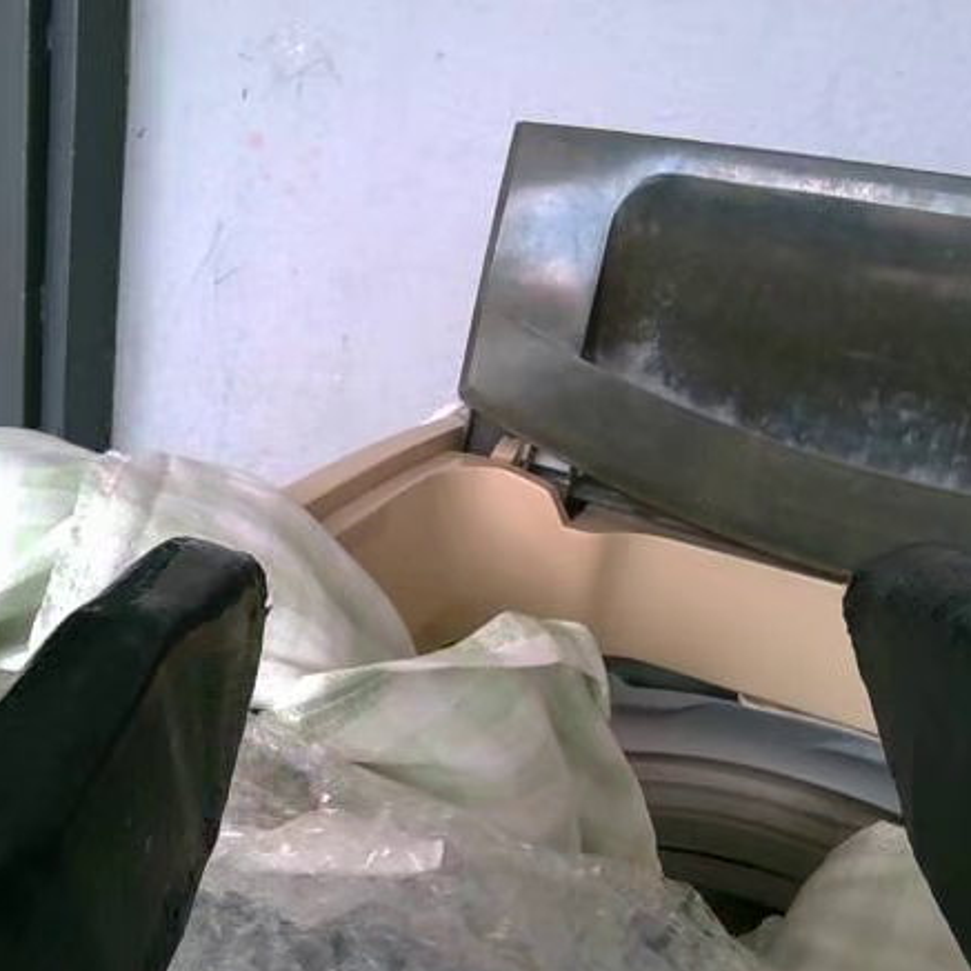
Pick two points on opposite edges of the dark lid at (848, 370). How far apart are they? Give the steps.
Real size ≈ 17.4 cm
Edges: (821, 570), (877, 167)
Apparent size = sqrt((877 - 821)^2 + (570 - 167)^2) = 407 px
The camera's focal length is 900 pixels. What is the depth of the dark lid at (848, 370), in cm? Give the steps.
Depth = focal length * real size / apparent size = 900 * 17.4 / 407 = 38.5 cm
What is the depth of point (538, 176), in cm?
42.0
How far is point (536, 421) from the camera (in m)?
0.434
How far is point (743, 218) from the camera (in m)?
0.400
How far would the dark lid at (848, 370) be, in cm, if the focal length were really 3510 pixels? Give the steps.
Depth = focal length * real size / apparent size = 3510 * 17.4 / 407 = 150.1 cm
